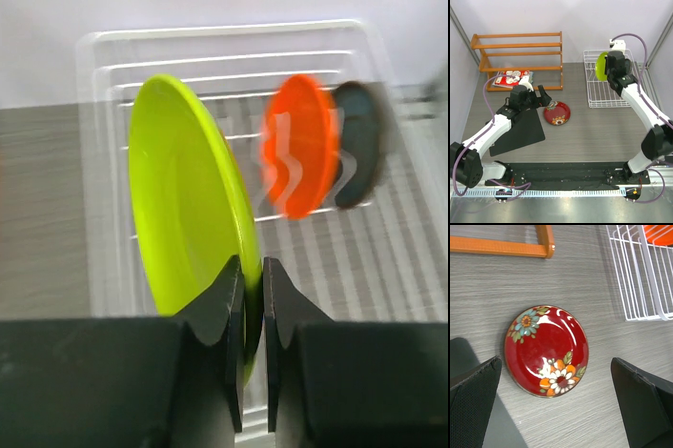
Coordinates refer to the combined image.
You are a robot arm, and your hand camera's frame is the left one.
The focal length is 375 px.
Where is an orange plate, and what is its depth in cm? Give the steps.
Location: (297, 159)
Edge pixels: (299, 74), (299, 218)
Size in the image = 218 - 74 = 144 px
Physical size ≈ 14.8 cm
Depth = focal length · physical size / size in the image = 375 · 14.8 / 144 = 38.5 cm
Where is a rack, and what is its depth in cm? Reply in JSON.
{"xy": [242, 50], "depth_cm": 43.6}
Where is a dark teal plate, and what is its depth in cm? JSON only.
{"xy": [361, 145], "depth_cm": 40.3}
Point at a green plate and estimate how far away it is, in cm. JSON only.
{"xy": [185, 211], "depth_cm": 21.0}
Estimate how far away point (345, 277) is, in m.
0.434
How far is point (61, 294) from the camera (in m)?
0.392
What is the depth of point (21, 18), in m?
0.354
